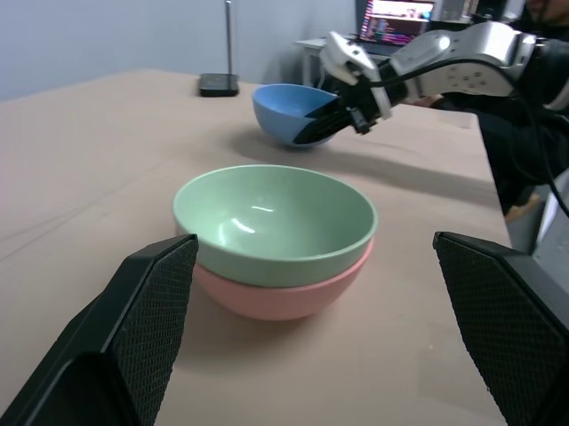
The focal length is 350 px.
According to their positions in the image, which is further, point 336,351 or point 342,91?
point 342,91

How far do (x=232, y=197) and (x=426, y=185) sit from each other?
0.826ft

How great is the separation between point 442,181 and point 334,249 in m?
0.237

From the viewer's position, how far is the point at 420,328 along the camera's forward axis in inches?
9.62

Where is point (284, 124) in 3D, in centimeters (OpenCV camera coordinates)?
(0.1, -11.4, 44.2)

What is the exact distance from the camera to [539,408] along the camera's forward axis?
2.43 inches

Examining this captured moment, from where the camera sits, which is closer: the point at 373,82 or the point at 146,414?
the point at 146,414

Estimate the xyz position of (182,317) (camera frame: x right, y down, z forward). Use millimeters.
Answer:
(-26, 26, 89)

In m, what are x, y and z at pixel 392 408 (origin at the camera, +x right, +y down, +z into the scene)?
(0.061, 0.111, 0.197)

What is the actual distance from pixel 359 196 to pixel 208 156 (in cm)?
26.1

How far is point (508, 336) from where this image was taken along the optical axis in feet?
0.225

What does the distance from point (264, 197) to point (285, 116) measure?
0.169 meters

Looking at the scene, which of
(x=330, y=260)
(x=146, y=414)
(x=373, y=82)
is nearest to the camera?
(x=146, y=414)

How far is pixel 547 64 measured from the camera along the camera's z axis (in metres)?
0.340

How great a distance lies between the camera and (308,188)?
0.296m

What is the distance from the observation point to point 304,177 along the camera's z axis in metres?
0.297

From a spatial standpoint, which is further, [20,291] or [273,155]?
[273,155]

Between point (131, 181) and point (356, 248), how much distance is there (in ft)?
0.978

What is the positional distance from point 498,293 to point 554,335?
0.015m

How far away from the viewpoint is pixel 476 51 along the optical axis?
351 millimetres

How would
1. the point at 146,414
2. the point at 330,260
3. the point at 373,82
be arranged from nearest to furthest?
1. the point at 146,414
2. the point at 330,260
3. the point at 373,82

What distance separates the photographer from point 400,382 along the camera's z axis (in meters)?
0.211

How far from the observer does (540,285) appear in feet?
0.217
